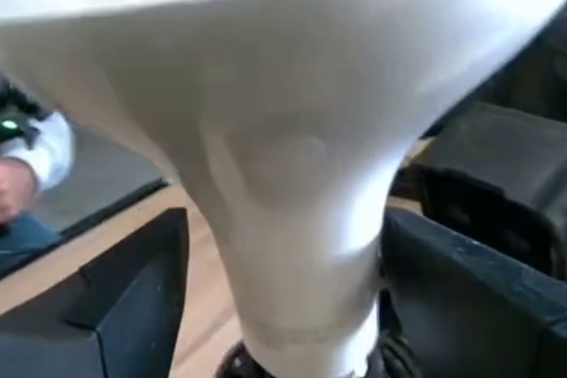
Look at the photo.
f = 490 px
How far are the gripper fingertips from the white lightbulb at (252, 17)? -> approximately 6.2 cm
